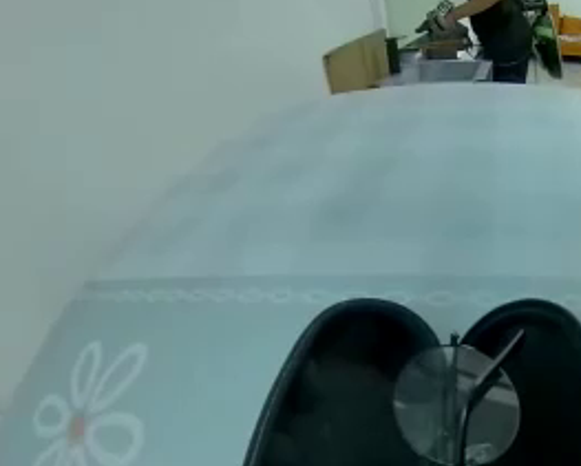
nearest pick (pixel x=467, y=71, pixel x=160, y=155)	Pixel x=160, y=155
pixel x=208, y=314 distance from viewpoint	26 cm
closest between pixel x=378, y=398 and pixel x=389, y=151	Pixel x=378, y=398
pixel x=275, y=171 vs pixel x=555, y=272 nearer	Pixel x=555, y=272
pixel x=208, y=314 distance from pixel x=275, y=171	20 cm
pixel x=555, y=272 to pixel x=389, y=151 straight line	23 cm
